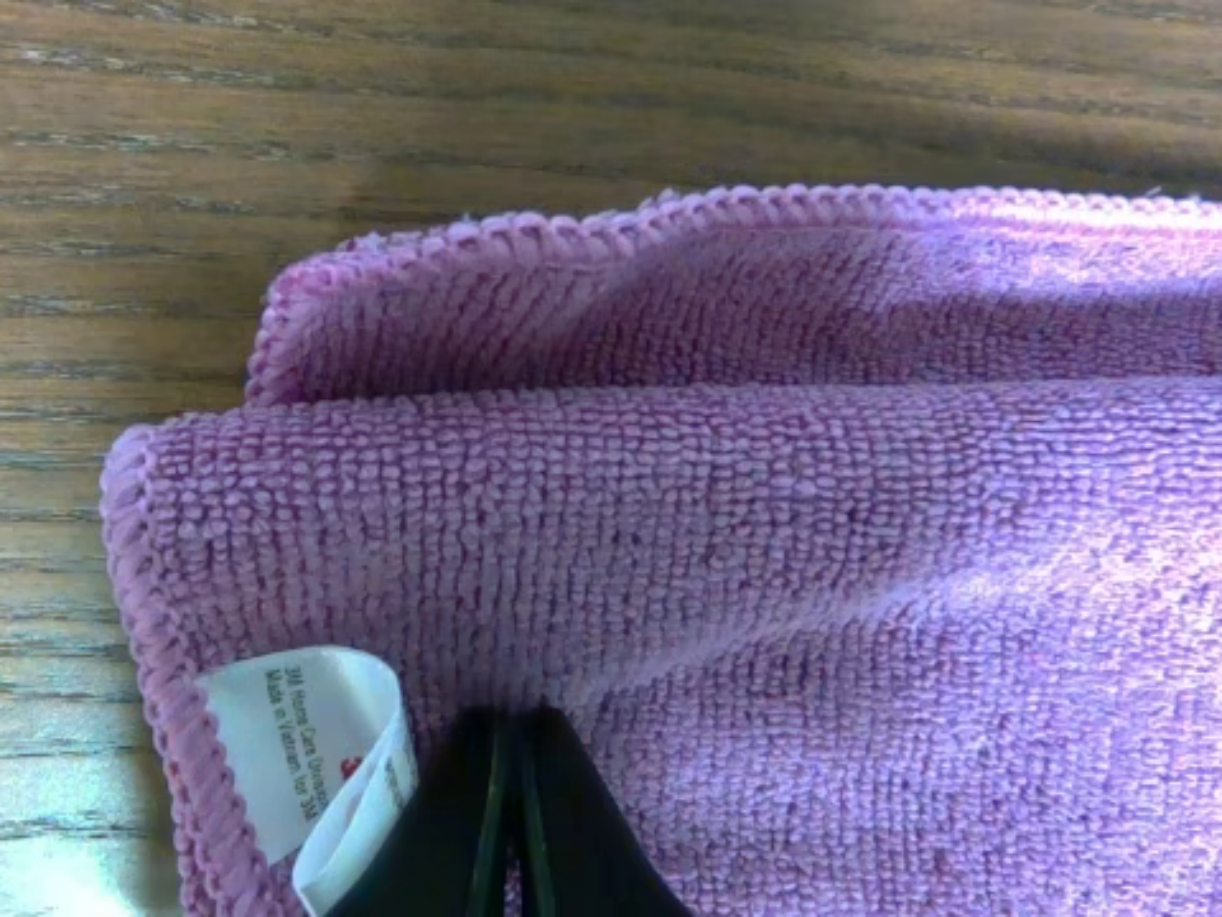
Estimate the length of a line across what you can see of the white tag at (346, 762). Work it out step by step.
Physical span ≈ 1.8 cm
Edges: (249, 799), (409, 740)
Span in pixels = √((409 - 249)² + (799 - 740)²) = 171 px
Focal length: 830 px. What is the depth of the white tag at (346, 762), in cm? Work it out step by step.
Depth = focal length · physical span / span in pixels = 830 · 1.8 / 171 = 8.7 cm
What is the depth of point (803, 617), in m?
0.089
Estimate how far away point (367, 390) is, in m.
0.087
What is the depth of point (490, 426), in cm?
7.9
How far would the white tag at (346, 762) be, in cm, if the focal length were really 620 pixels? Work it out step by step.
Depth = focal length · physical span / span in pixels = 620 · 1.8 / 171 = 6.5 cm
